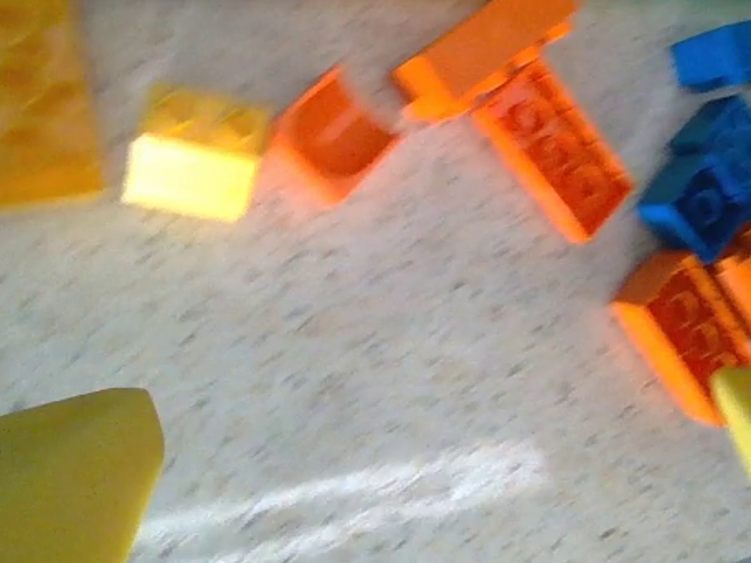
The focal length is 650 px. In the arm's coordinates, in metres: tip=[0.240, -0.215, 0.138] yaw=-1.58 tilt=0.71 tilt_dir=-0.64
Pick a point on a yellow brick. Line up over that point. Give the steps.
Yellow brick: pixel (193, 156)
Going straight down, the gripper lands at: (299, 324)
Gap right in the picture ≈ -0.034 m
Gap up in the picture ≈ 0.049 m
Picture right, in the arm's axes = (cos(yaw), sin(yaw)) = (cos(-1.58), sin(-1.58)) = (-0.009, -1.000)
Picture up, in the arm's axes = (-sin(yaw), cos(yaw)) = (1.000, -0.009)
Move = gap right * picture right + gap up * picture up = -0.034 * (-0.009, -1.000) + 0.049 * (1.000, -0.009) = (0.049, 0.034) m
New position = tip + move = (0.240, -0.215) + (0.049, 0.034) = (0.289, -0.181) m
Distance to move = sqrt(0.049^2 + 0.034^2) = 0.060 m
Lined up already (within 0.02 m)? 0.060 >= 0.02, so no
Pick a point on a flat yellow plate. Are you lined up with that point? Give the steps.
Flat yellow plate: pixel (20, 75)
Going straight down, the gripper lands at: (299, 324)
Gap right in the picture ≈ -0.076 m
Gap up in the picture ≈ 0.068 m
Picture right, in the arm's axes = (cos(yaw), sin(yaw)) = (cos(-1.58), sin(-1.58)) = (-0.009, -1.000)
Picture up, in the arm's axes = (-sin(yaw), cos(yaw)) = (1.000, -0.009)
Move = gap right * picture right + gap up * picture up = -0.076 * (-0.009, -1.000) + 0.068 * (1.000, -0.009) = (0.069, 0.075) m
New position = tip + move = (0.240, -0.215) + (0.069, 0.075) = (0.309, -0.140) m
Distance to move = sqrt(0.069^2 + 0.075^2) = 0.102 m
Lined up (within 0.02 m)? 0.102 >= 0.02, so no
